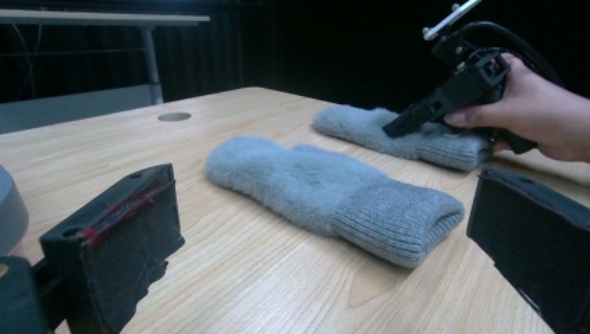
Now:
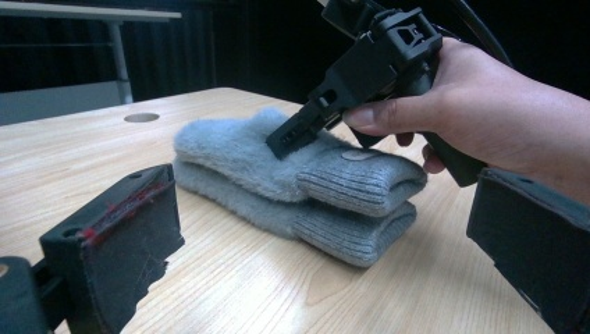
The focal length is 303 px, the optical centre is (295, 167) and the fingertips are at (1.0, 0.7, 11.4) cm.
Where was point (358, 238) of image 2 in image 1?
[404, 236]
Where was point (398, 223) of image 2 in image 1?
[445, 222]
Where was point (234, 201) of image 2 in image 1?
[270, 196]
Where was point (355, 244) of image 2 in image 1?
[402, 242]
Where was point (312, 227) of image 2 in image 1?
[353, 224]
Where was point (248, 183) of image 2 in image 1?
[285, 178]
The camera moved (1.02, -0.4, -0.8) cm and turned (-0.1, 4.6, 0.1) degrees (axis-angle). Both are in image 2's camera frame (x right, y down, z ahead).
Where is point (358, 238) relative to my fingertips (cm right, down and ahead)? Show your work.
Match in image 1: (404, 236)
Lens distortion: small
Corrected for the turn = (404, 236) rotated by (0.1, -4.6, -0.1) degrees = (377, 234)
Parallax in x = 377 - 358 = 19 px
Pixels from centre = 377 - 295 = 82 px
Depth = (focal length * move right - pixels from centre * move ahead) / parallax = (303 * 1.02 - 82 * (-0.8)) / 19 = (309.06 - (-65.6)) / 19 = 374.66 / 19 = 19.7 cm
Right of the camera = (x - centre x) * depth / focal length = (358 - 295) * 19.7 / 303 = 4.1 cm
Down from the camera = (y - centre y) * depth / focal length = (238 - 167) * 19.7 / 303 = 4.6 cm
From the fingertips = (right, down, depth) - fingertips = (4.1, 4.6, 19.7) - (1.0, 0.7, 11.4) = (3.1, 3.9, 8.3) cm
If I closed now, would that point be between the fingertips? no
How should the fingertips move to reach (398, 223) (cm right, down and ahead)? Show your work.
Match in image 1: (445, 222)
Lens distortion: small
Corrected for the turn = (445, 222) rotated by (0.1, -4.6, -0.1) degrees = (416, 219)
Parallax in x = 416 - 398 = 18 px
Pixels from centre = 416 - 295 = 121 px
Depth = (focal length * move right - pixels from centre * move ahead) / parallax = (303 * 1.02 - 121 * (-0.8)) / 18 = (309.06 - (-96.8)) / 18 = 405.86 / 18 = 22.5 cm
Right of the camera = (x - centre x) * depth / focal length = (398 - 295) * 22.5 / 303 = 7.6 cm
Down from the camera = (y - centre y) * depth / focal length = (223 - 167) * 22.5 / 303 = 4.2 cm
From the fingertips = (right, down, depth) - fingertips = (7.6, 4.2, 22.5) - (1.0, 0.7, 11.4) = (6.6, 3.5, 11.1) cm
If I closed now, would that point be between the fingertips? no
